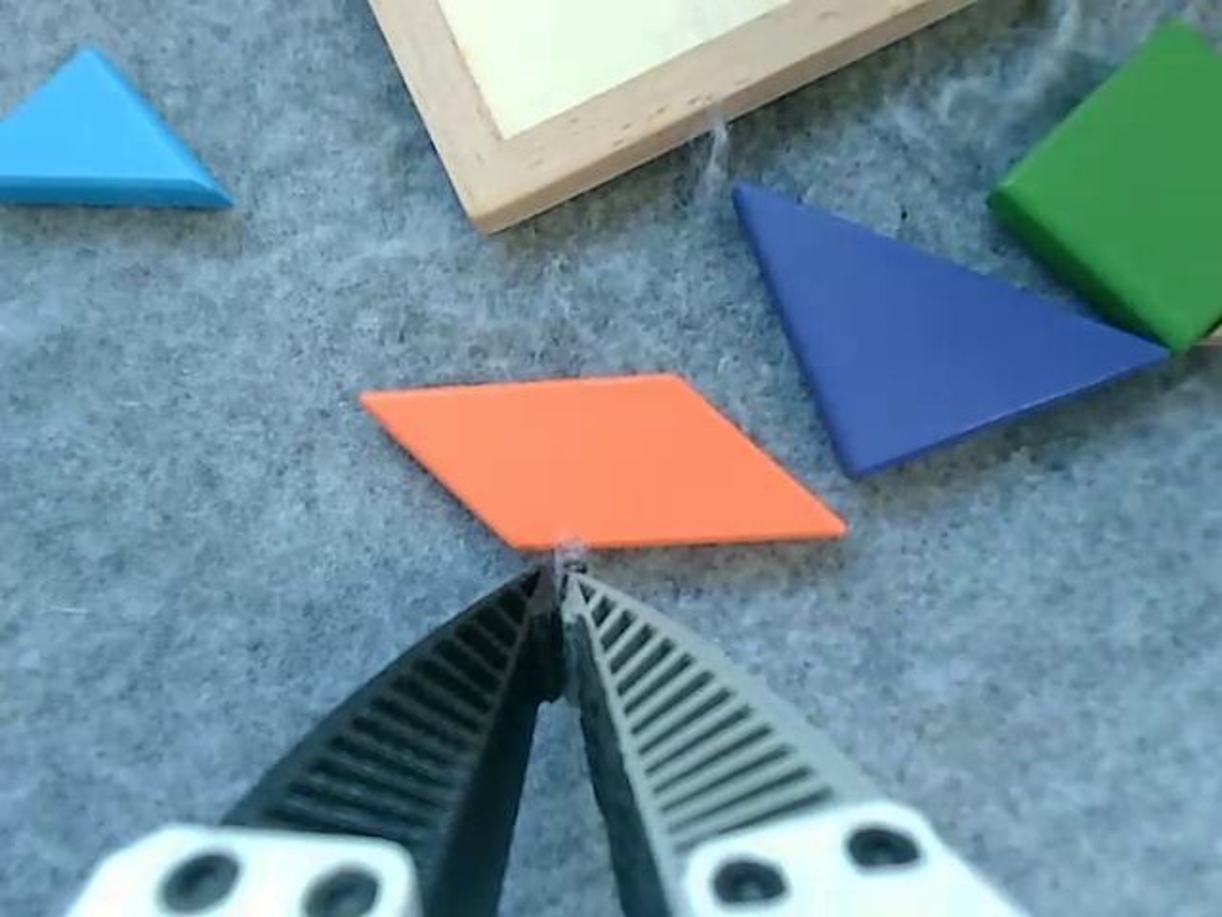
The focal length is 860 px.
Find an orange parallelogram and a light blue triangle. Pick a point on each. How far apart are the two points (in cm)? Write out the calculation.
Orange parallelogram: pixel (602, 459), depth ≈ 12.6 cm
Light blue triangle: pixel (96, 144), depth ≈ 13.7 cm
Difference in the image plane ≈ 9.5 cm
Depth difference = 13.7 − 12.6 = 1.1 cm
Distance = √(difference in the image plane² + depth difference²) = √(9.5² + 1.1²) = 9.6 cm
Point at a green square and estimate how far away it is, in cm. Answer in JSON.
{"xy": [1129, 180], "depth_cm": 12.1}
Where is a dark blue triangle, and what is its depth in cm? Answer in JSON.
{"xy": [907, 337], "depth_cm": 12.3}
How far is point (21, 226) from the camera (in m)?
0.148
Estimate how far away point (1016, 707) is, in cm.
12.6
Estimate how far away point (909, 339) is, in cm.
12.3
